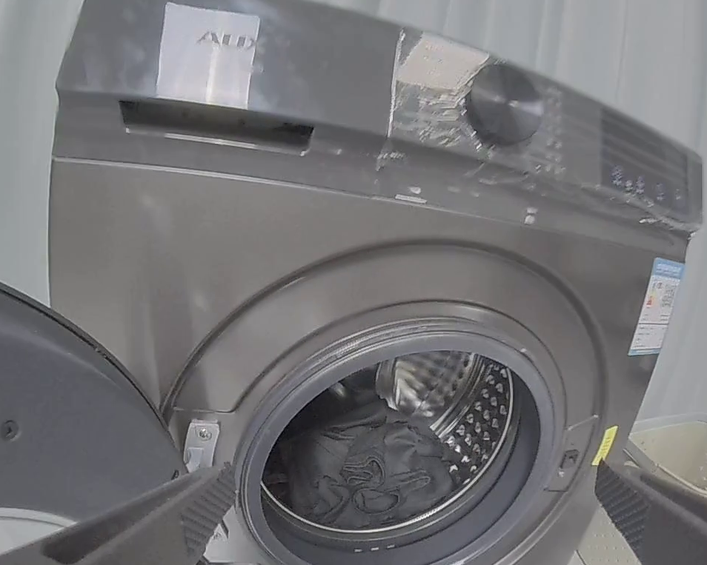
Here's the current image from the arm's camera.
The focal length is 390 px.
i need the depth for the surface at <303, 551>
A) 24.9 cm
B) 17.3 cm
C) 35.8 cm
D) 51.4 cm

C

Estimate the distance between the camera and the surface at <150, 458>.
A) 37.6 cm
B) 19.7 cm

B

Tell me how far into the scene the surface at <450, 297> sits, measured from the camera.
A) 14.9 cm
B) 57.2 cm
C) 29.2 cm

C

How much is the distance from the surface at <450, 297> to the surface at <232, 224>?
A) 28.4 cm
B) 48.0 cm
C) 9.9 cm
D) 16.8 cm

D

